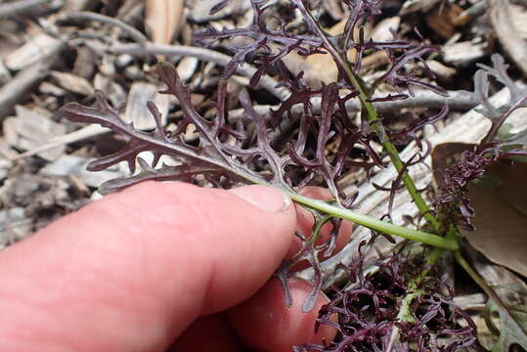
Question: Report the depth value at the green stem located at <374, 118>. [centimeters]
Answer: The green stem located at <374, 118> sits about 21.4 centimeters away.

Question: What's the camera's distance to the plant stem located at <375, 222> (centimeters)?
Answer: It's 20.7 centimeters away.

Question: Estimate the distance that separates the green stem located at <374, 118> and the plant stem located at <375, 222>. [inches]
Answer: About 1.1 inches.

